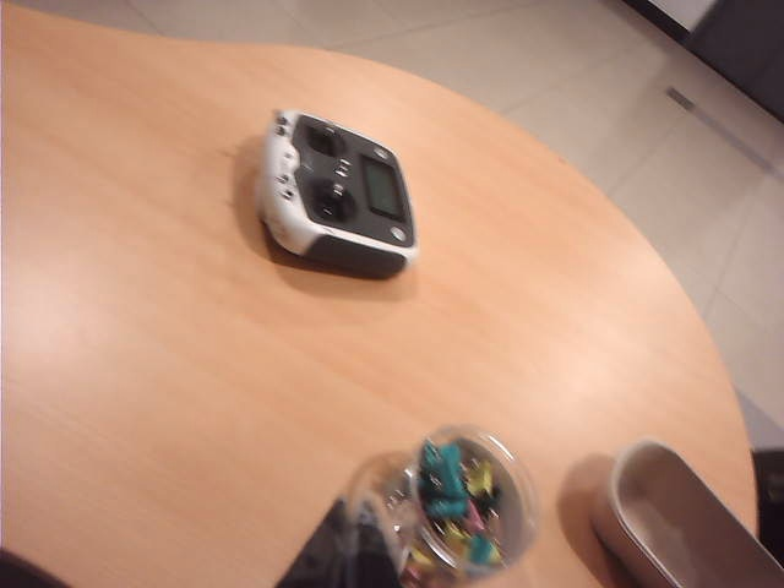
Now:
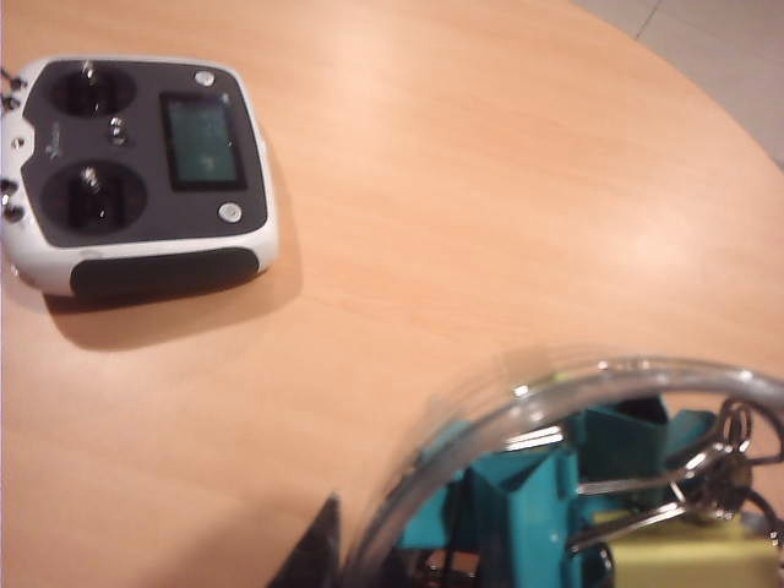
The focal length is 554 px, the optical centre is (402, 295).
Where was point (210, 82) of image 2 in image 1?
[385, 157]
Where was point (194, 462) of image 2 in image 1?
[356, 371]
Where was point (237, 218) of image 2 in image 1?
[400, 237]
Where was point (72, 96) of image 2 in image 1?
[311, 138]
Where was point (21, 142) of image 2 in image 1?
[290, 157]
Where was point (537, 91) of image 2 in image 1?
[556, 219]
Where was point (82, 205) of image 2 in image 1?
[318, 203]
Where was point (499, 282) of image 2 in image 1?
[531, 323]
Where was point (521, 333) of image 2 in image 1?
[542, 356]
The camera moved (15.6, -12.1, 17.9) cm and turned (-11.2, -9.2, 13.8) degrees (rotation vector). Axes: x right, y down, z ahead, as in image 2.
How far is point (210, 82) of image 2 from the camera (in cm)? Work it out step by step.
Match in image 1: (385, 157)
Lens distortion: small
Corrected for the turn = (385, 157) rotated by (11.2, 9.2, -13.8) degrees = (427, 32)
Shift in x = 427 − 210 = 217 px
Pixels from centre = 427 − 402 = 25 px
Depth = (focal length × move right − pixels from centre × move ahead) ÷ shift = (554 × 15.6 − 25 × 17.9) ÷ 217 = (8642.4 − 447.5) ÷ 217 = 8194.9 ÷ 217 = 37.8 cm
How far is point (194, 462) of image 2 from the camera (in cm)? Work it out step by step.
Match in image 1: (356, 371)
Lens distortion: small
Corrected for the turn = (356, 371) rotated by (11.2, 9.2, -13.8) degrees = (451, 261)
Shift in x = 451 − 194 = 257 px
Pixels from centre = 451 − 402 = 49 px
Depth = (focal length × move right − pixels from centre × move ahead) ÷ shift = (554 × 15.6 − 49 × 17.9) ÷ 257 = (8642.4 − 877.1) ÷ 257 = 7765.3 ÷ 257 = 30.2 cm
